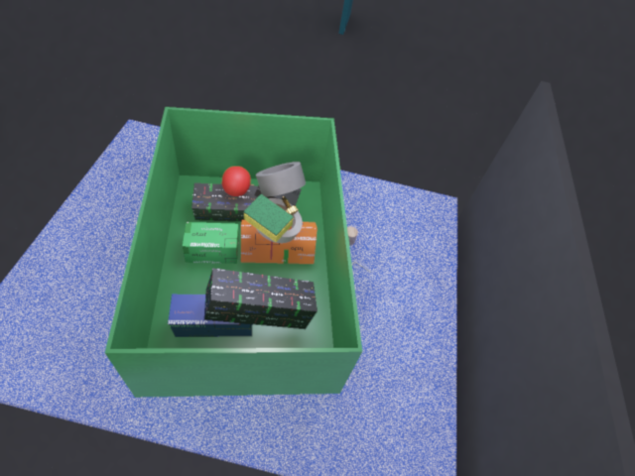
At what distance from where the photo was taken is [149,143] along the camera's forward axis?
4.075 ft

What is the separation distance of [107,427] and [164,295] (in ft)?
0.92

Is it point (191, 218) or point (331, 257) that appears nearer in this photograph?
point (331, 257)

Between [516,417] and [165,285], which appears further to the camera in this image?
[165,285]

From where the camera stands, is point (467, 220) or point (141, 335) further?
point (467, 220)

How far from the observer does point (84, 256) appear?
1.00 metres

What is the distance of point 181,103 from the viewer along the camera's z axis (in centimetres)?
230.7

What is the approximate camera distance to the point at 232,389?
82.0 centimetres

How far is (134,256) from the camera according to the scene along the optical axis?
0.77 metres

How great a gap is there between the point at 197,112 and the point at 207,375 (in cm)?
60.6

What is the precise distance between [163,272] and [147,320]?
5.77 inches

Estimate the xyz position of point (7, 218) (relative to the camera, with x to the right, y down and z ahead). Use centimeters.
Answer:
(-124.9, -7.8, 173.9)

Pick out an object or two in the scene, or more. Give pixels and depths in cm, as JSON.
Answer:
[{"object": "box", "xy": [259, 299], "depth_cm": 79.3}]

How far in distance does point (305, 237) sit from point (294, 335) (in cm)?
22.5

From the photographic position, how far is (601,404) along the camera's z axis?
21.16 inches

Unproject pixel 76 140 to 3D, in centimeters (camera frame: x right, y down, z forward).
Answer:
(-114.1, -46.4, 204.8)

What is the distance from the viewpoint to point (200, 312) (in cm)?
84.7

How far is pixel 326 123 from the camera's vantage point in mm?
1067
